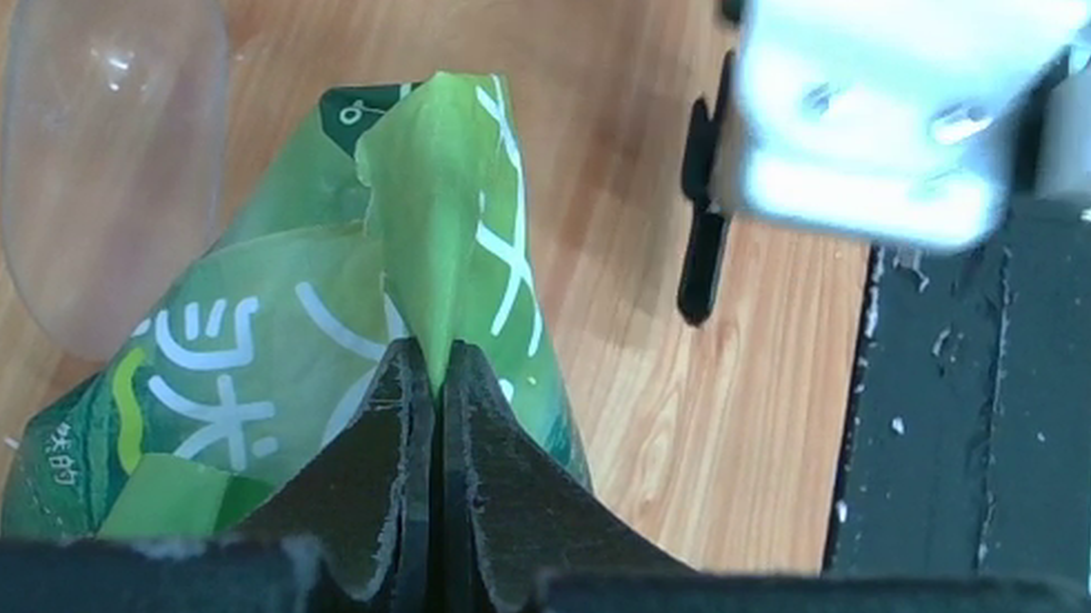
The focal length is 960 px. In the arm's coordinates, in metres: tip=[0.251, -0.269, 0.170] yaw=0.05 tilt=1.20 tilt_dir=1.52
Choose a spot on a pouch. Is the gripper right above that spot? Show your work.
Pouch: pixel (376, 265)
Going straight down, the gripper lands at: (301, 450)
Error right in the image ≈ -0.009 m, after correcting for the viewing angle (in raw pixels, the point is right of the landing spot)
Error up in the image ≈ 0.016 m
Image right, in the arm's axes = (cos(yaw), sin(yaw)) = (cos(0.05), sin(0.05)) = (0.999, 0.050)
Image up, in the arm's axes = (-sin(yaw), cos(yaw)) = (-0.050, 0.999)
Move = error right * image right + error up * image up = -0.009 * (0.999, 0.050) + 0.016 * (-0.050, 0.999) = (-0.010, 0.016) m
Target = tip + move = (0.251, -0.269) + (-0.010, 0.016) = (0.241, -0.253) m
Distance to move = sqrt((-0.010)^2 + 0.016^2) = 0.019 m
Lined up (within 0.02 m)? 0.019 < 0.02, so yes
